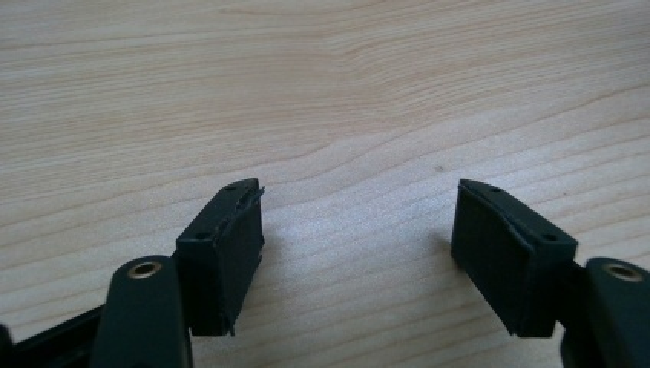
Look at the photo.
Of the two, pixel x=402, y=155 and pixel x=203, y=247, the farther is pixel x=402, y=155.
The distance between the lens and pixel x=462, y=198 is nine centimetres.
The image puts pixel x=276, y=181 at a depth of twelve centimetres.
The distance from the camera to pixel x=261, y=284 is ten centimetres.
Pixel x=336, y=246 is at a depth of eleven centimetres.
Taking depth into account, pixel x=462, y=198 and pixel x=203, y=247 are six centimetres apart.
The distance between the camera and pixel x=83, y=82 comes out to fifteen centimetres.
